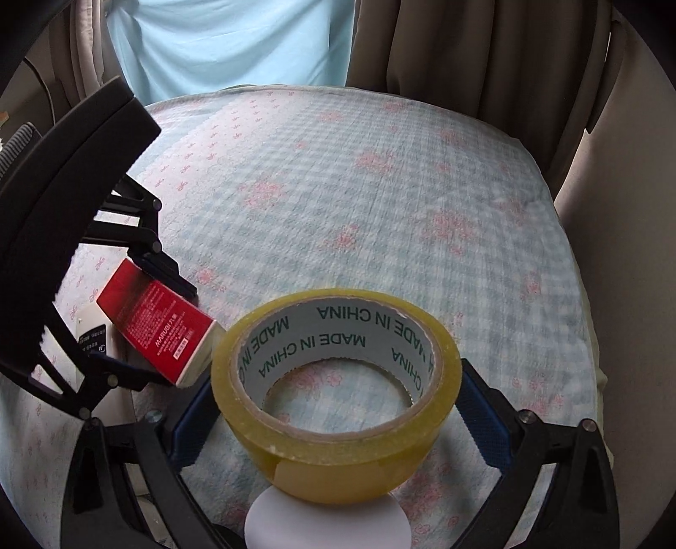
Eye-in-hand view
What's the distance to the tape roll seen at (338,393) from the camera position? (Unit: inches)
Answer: 4.9
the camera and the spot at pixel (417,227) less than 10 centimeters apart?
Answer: no
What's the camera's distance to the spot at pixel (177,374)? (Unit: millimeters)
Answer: 99
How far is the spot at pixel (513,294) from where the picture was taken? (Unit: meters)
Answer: 0.153
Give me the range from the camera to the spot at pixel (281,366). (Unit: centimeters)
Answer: 12.1
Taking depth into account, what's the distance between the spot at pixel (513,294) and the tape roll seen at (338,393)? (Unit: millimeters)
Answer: 135
